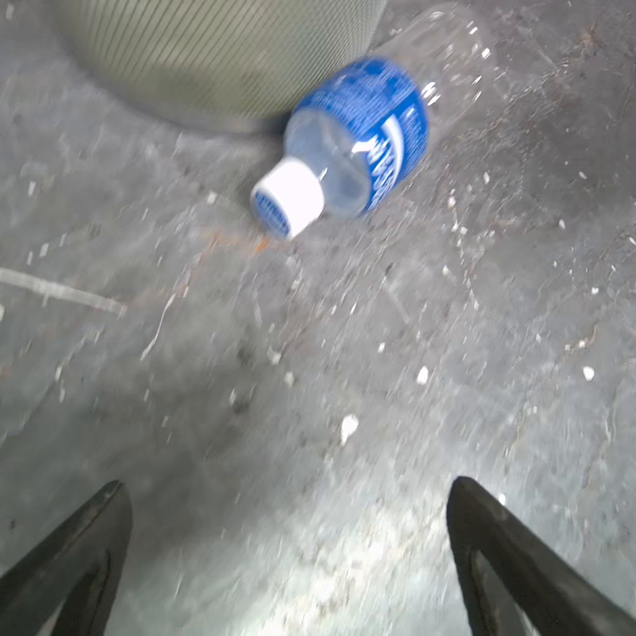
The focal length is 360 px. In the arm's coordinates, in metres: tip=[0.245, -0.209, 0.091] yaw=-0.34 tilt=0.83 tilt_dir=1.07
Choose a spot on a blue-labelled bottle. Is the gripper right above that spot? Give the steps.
Blue-labelled bottle: pixel (363, 129)
Where the gripper would land: (258, 477)
Offset right in the picture ≈ 0.037 m
Offset up in the picture ≈ 0.139 m
Picture right, in the arm's axes = (cos(yaw), sin(yaw)) = (cos(-0.34), sin(-0.34)) = (0.943, -0.333)
Picture up, in the arm's axes = (-sin(yaw), cos(yaw)) = (0.333, 0.943)
Move = offset right × picture right + offset up × picture up = 0.037 × (0.943, -0.333) + 0.139 × (0.333, 0.943) = (0.081, 0.119) m
New position = tip + move = (0.245, -0.209) + (0.081, 0.119) = (0.326, -0.090) m
Distance to move = √(0.081² + 0.119²) = 0.144 m
Lined up (within 0.02 m)? 0.144 ≥ 0.02, so no
